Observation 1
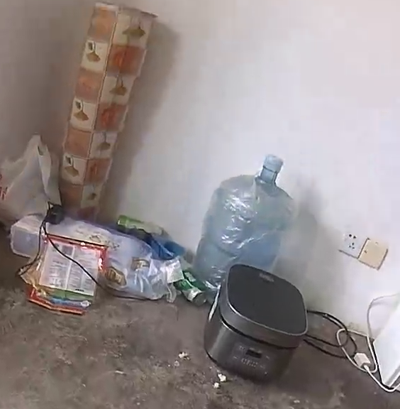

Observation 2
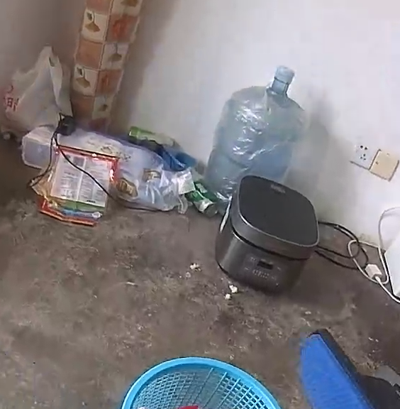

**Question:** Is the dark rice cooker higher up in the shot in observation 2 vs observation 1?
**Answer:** yes

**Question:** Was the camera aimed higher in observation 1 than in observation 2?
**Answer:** yes

